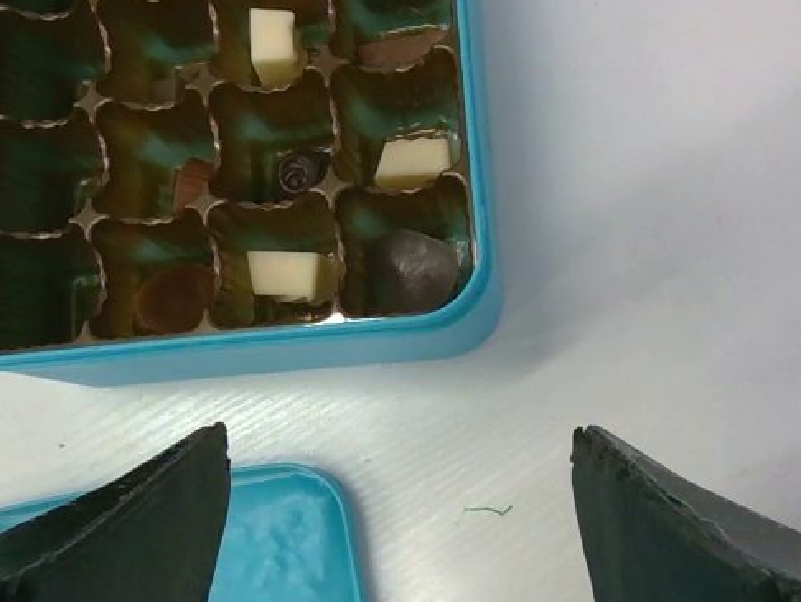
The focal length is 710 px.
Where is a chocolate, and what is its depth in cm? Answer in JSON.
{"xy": [411, 259], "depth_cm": 24.4}
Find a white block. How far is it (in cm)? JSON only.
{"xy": [276, 51], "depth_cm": 25.0}
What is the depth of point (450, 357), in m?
0.257
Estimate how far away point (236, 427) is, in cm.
27.1
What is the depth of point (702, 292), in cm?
24.6
